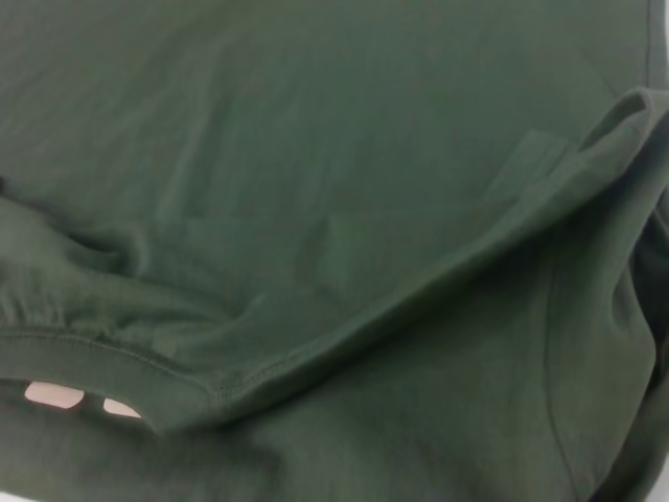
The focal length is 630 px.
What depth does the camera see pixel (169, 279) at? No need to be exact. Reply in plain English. Maybe 30 cm.
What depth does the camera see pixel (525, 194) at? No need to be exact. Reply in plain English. Maybe 25 cm.
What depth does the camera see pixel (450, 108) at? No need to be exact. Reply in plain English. Maybe 32 cm.
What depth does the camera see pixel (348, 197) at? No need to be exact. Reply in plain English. Maybe 30 cm.
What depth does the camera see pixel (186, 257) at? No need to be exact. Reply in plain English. Maybe 31 cm.
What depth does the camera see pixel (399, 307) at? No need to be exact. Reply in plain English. Maybe 24 cm.
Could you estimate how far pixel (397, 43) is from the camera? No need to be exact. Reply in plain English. Around 36 cm.
